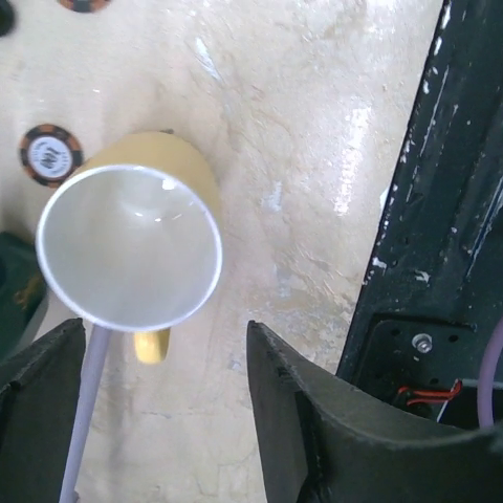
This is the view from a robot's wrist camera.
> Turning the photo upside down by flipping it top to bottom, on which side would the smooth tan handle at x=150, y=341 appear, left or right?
left
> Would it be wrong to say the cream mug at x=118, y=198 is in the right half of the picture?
yes
